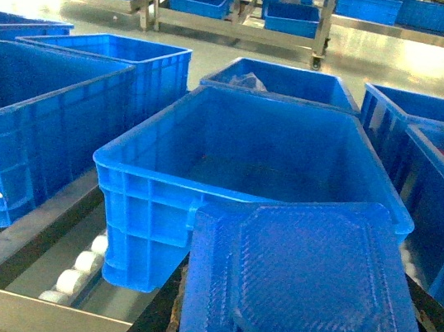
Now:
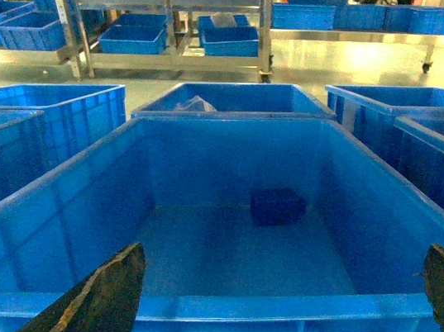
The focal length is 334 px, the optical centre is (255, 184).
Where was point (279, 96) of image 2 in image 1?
[321, 85]
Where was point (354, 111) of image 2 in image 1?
[381, 111]
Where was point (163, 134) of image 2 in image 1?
[222, 101]
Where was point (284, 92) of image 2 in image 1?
[326, 83]
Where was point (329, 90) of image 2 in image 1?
[367, 88]
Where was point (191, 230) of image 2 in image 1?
[228, 177]
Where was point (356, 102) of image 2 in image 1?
[384, 105]
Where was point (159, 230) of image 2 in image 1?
[205, 172]
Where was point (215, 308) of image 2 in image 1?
[249, 198]
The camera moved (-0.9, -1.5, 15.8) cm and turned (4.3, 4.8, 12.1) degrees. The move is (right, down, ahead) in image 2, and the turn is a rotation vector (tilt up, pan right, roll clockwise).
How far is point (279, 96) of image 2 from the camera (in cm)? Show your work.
Match in image 1: (321, 85)
Lens distortion: small
Without the rotation = (321, 85) rotated by (-4.3, -4.8, -12.1) degrees = (273, 104)
Parallax in y = 104 - 96 = 8 px, too small to triangulate
Depth by eye ≈ 97.7 cm
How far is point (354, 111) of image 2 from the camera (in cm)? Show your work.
Match in image 1: (381, 111)
Lens distortion: small
Without the rotation = (381, 111) rotated by (-4.3, -4.8, -12.1) degrees = (334, 117)
Parallax in x = 334 - 354 = -20 px
Pixels from centre = 334 - 255 = 79 px
Depth = (focal length * move right - pixels from centre * move ahead) / parallax = (334 * (-0.9) - 79 * 15.8) / (-20) = (-300.6 - 1248.2) / (-20) = -1548.8 / (-20) = 77.4 cm
